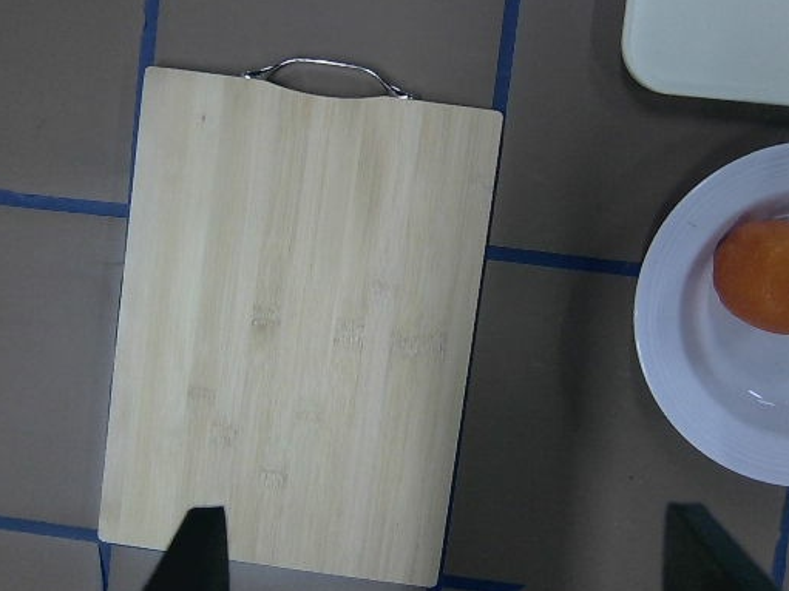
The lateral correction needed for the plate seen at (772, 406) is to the right.
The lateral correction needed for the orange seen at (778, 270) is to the right.
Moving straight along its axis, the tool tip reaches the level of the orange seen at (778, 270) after 11 in.
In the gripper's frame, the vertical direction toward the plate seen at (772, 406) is down.
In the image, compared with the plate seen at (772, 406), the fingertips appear lower.
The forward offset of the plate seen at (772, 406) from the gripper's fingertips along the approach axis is 13 in.
